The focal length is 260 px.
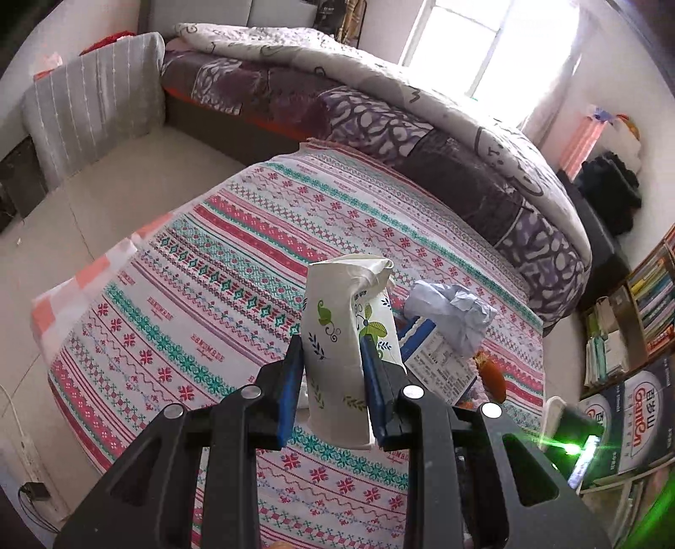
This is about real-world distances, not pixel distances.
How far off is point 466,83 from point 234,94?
87.64 inches

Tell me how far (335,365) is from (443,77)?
2.718 metres

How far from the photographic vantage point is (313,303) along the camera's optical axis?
0.392 feet

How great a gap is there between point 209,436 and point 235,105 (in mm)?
839

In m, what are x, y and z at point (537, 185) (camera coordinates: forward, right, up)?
(0.438, 0.481, 0.221)

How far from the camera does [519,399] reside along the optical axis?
26.7 centimetres

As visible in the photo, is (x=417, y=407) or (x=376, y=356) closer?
(x=417, y=407)

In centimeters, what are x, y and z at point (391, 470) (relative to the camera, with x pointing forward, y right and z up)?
(19.8, 5.7, -18.4)

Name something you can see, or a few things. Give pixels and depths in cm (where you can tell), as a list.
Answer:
- crushed white paper cup (344, 333): 10.9 cm
- purple patterned blanket (422, 139): 47.1 cm
- patterned tablecloth (219, 261): 27.7 cm
- grey cushioned seat (92, 104)

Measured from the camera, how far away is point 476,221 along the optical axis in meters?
0.472

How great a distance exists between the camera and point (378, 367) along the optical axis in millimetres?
94

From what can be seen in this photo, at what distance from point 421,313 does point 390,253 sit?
11.9 centimetres

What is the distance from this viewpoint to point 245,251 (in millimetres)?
296

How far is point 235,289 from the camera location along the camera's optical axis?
0.267 metres

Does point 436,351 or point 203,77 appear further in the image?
point 203,77

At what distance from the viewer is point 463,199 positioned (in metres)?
0.468

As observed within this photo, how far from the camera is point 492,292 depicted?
1.175ft

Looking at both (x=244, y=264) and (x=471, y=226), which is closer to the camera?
(x=244, y=264)
